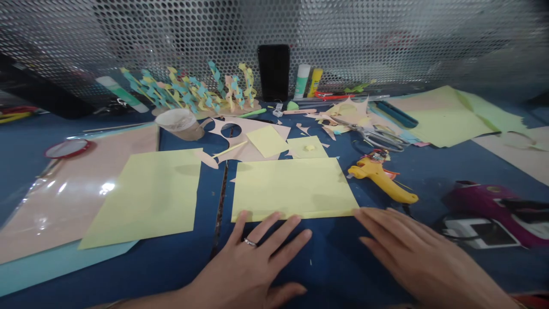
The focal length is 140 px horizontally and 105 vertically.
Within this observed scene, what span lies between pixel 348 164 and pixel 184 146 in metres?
0.370

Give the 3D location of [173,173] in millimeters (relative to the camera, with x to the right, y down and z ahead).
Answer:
(-207, 53, 271)

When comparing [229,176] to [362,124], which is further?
[362,124]

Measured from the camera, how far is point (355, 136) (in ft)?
1.069

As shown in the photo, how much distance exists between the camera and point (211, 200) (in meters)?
0.238

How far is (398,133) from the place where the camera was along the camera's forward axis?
0.327m

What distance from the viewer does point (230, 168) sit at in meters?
0.277

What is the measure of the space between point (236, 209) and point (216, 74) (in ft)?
1.408

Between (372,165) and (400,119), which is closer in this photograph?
(372,165)

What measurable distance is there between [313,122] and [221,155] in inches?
10.01

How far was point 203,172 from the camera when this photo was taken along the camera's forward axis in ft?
0.893

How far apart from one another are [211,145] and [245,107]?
191 mm

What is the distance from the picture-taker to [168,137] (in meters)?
0.340

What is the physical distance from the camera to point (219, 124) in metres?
0.308

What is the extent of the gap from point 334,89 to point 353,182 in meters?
0.397

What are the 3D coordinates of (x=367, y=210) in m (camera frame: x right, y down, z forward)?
(0.133, 0.109, 0.198)

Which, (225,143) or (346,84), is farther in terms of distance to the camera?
(346,84)

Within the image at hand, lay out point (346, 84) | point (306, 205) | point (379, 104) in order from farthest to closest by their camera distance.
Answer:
point (346, 84)
point (379, 104)
point (306, 205)

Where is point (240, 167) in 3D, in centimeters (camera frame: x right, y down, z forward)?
(-7.4, 3.6, 27.8)

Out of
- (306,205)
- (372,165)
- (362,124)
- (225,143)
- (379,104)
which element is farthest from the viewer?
(379,104)

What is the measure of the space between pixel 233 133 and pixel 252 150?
0.310ft

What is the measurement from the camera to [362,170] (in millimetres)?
247

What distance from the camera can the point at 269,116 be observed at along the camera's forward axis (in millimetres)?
378
